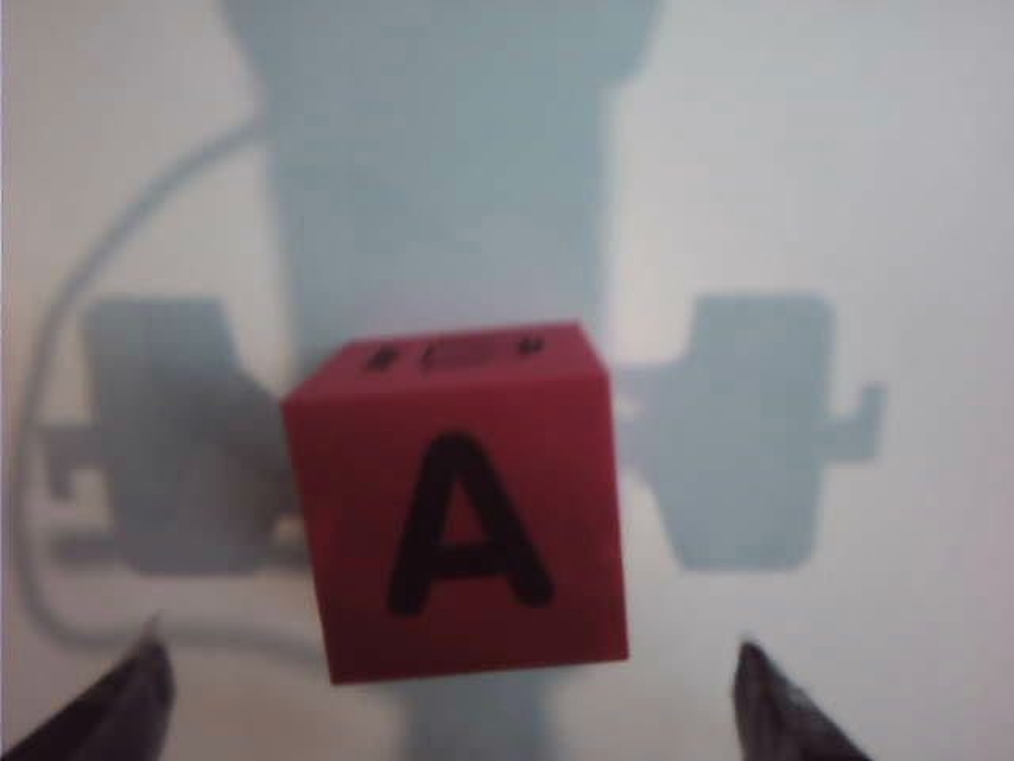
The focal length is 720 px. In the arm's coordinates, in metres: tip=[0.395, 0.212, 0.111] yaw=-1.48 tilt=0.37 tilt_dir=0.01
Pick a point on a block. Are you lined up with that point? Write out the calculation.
Block: at (452, 452)
Spot straight below the gripper: (457, 592)
Error right in the image ≈ -0.001 m
Error up in the image ≈ 0.023 m
Image right, in the arm's axes = (cos(yaw), sin(yaw)) = (cos(-1.48), sin(-1.48)) = (0.091, -0.996)
Image up, in the arm's axes = (-sin(yaw), cos(yaw)) = (0.996, 0.091)
Move = error right × image right + error up × image up = -0.001 × (0.091, -0.996) + 0.023 × (0.996, 0.091) = (0.023, 0.003) m
Target = tip + move = (0.395, 0.212) + (0.023, 0.003) = (0.418, 0.215) m
Length of the move = √(0.023² + 0.003²) = 0.023 m
Lined up (within 0.02 m)? 0.023 ≥ 0.02, so no
